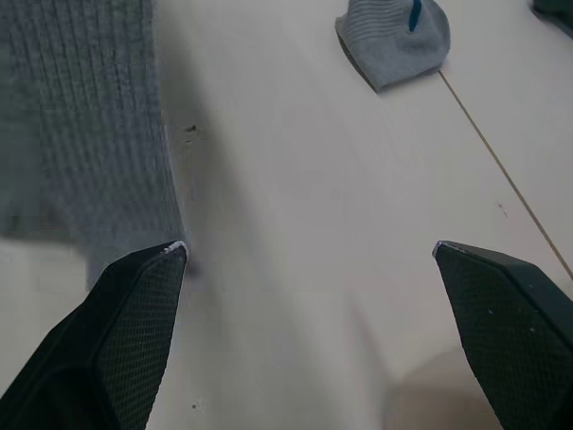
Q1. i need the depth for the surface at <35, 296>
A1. 171 mm

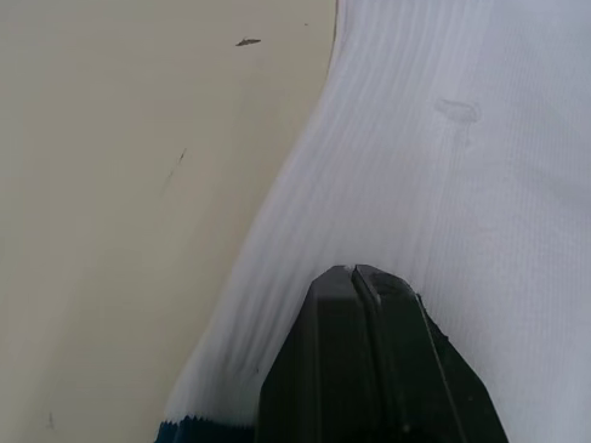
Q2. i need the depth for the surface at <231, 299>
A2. 91 mm

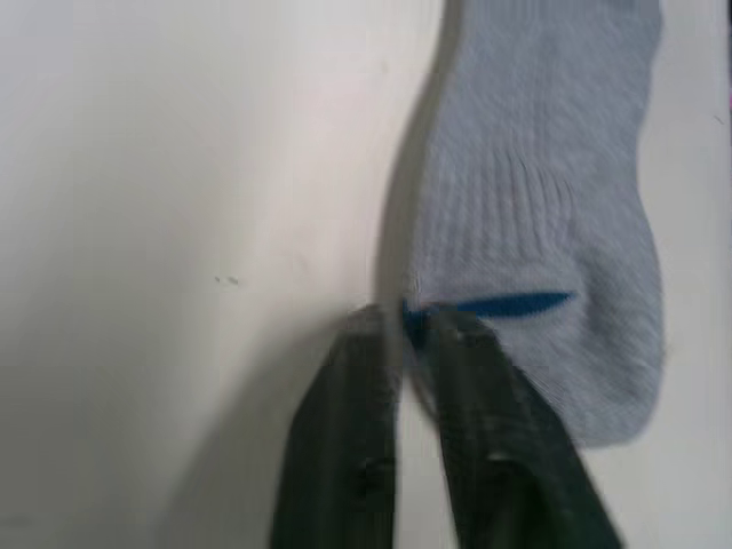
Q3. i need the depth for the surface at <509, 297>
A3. 108 mm

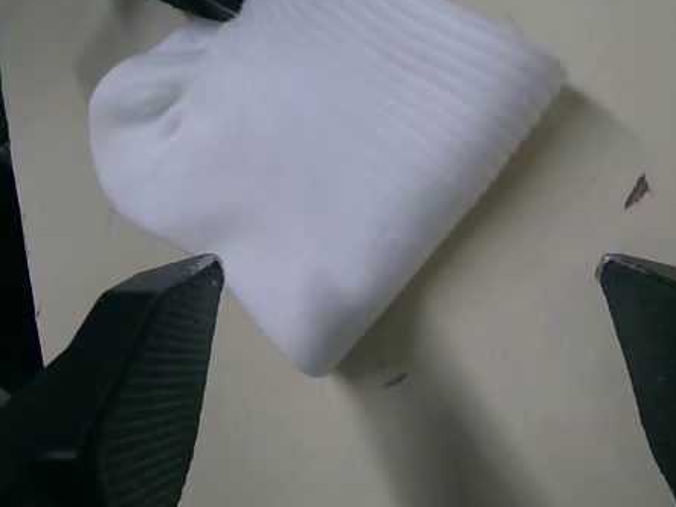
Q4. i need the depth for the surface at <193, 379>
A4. 89 mm

